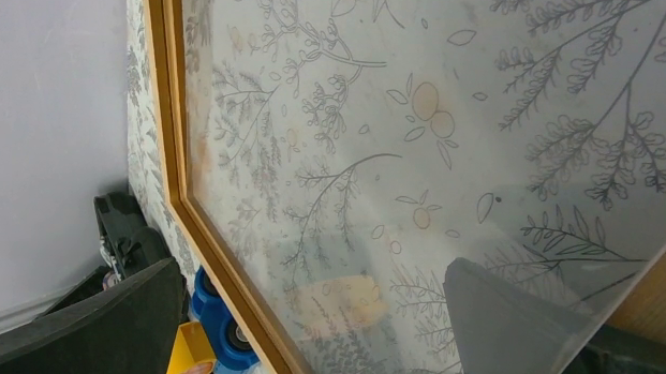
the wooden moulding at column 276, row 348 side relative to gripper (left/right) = left
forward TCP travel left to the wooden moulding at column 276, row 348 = 0.047 meters
